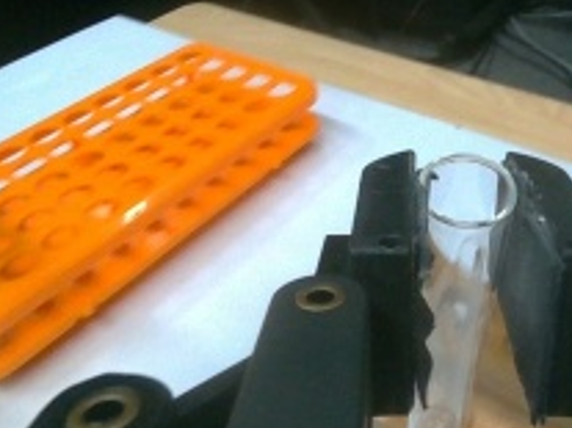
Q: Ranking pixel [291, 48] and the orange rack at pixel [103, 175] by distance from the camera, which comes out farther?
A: pixel [291, 48]
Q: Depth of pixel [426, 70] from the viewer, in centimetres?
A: 50.8 cm
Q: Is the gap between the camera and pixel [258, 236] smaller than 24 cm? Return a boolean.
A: false
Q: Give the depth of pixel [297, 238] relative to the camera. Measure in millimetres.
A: 352 mm
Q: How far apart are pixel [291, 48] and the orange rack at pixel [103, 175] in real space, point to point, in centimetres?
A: 28.0 cm
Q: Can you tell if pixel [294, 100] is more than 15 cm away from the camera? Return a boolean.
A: true
